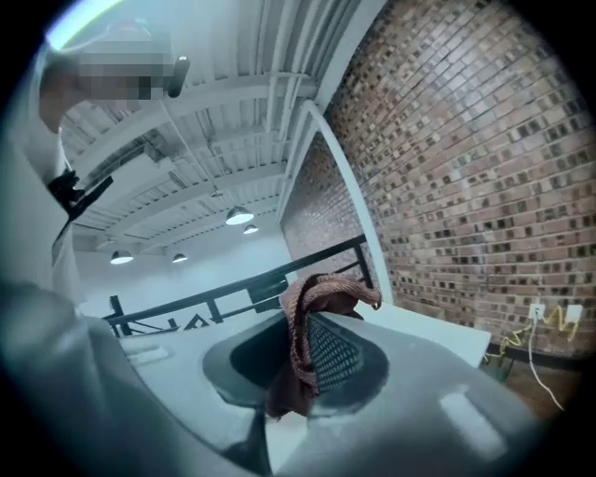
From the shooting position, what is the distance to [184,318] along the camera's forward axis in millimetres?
3246

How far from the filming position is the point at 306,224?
2.974 m

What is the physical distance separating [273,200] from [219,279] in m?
3.397

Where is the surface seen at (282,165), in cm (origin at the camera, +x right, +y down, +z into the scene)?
(-38.5, -165.7, 286.6)

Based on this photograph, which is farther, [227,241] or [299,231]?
[227,241]

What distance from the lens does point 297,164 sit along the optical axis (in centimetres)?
232.1

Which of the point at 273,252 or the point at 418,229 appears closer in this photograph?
the point at 418,229

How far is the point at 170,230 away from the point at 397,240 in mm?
5722

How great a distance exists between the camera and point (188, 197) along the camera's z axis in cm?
236.1

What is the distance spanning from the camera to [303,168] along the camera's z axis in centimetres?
222.6

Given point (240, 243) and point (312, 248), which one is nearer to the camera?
point (312, 248)

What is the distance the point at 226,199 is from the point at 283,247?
2662mm

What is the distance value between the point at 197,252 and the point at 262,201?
3.008m

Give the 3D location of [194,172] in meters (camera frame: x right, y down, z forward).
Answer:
(-1.952, -1.254, 2.092)

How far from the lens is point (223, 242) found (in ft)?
15.728

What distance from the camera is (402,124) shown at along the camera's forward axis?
2.079 feet

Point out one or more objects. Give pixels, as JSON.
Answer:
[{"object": "brown cloth", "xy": [302, 359]}]

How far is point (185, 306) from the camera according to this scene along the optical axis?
912mm
